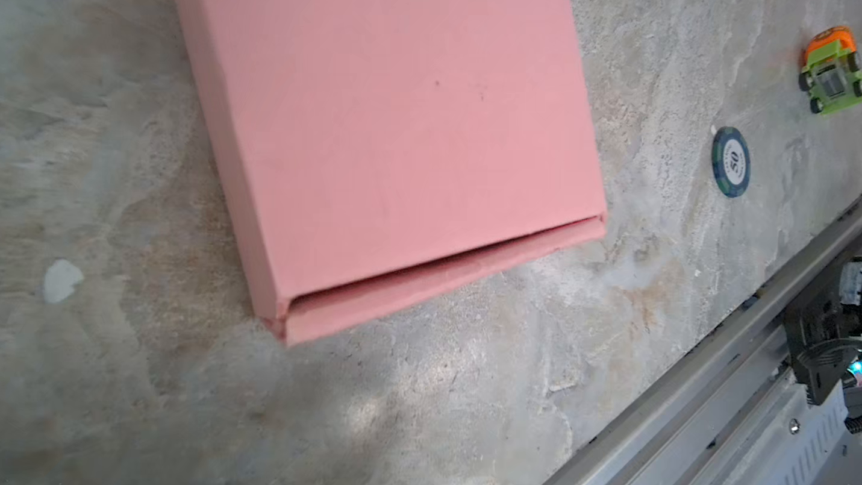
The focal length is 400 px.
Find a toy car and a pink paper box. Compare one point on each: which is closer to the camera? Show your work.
Toy car: pixel (835, 84), depth ≈ 30.3 cm
Pink paper box: pixel (381, 33), depth ≈ 9.4 cm
Depths: 9.4 < 30.3
Answer: pink paper box
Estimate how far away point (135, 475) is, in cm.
10.3
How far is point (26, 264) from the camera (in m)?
0.09
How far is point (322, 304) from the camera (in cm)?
8.7
